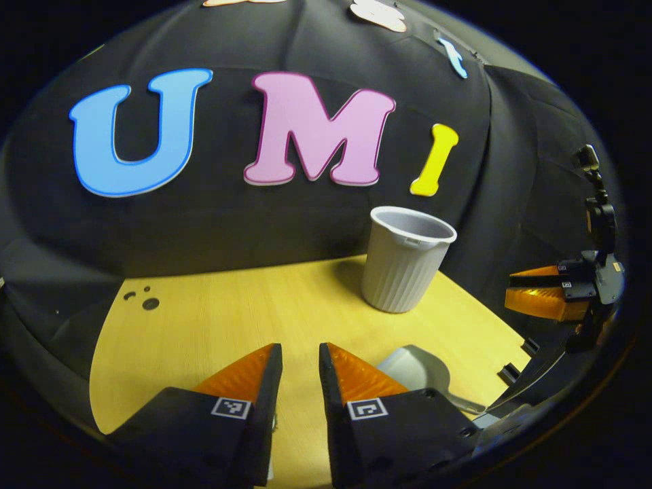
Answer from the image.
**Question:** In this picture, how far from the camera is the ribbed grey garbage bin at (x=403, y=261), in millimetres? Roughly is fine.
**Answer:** Close to 359 millimeters.

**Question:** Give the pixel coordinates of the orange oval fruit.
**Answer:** I can't find the orange oval fruit in this picture.

